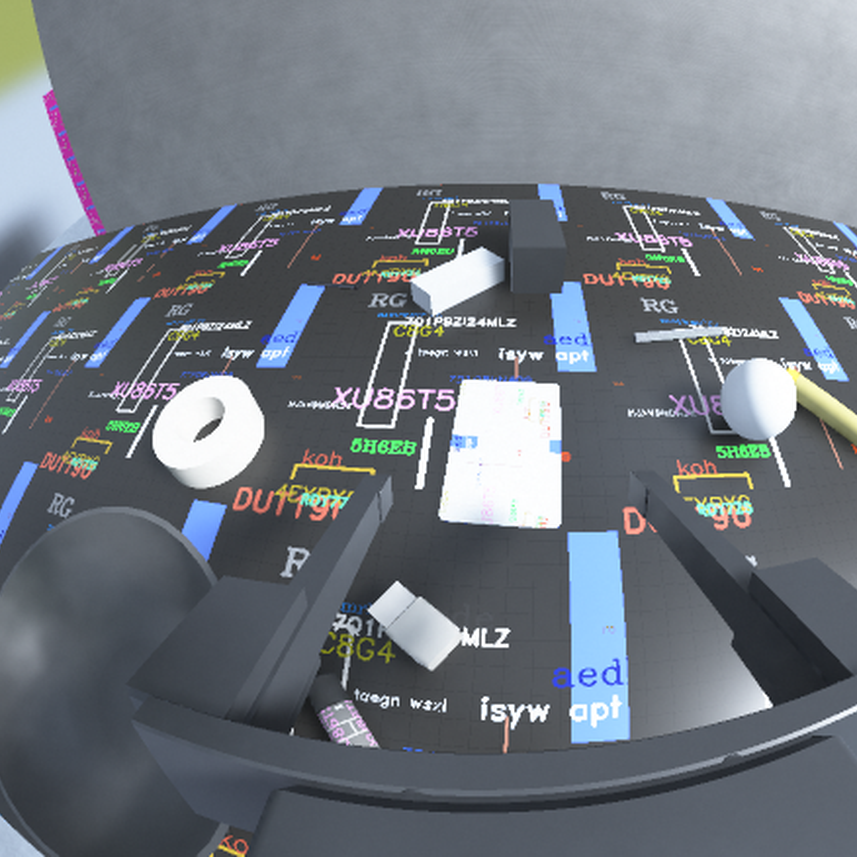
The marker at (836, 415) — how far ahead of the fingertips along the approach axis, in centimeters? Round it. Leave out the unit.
6
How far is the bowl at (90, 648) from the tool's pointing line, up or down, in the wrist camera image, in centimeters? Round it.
down by 9
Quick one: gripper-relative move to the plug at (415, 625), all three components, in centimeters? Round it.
left by 3; down by 5; back by 1
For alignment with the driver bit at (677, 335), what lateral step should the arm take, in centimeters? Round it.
right by 11
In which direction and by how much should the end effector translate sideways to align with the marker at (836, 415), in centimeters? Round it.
right by 20
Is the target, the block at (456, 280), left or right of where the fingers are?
left
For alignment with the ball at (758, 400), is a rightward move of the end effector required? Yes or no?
yes
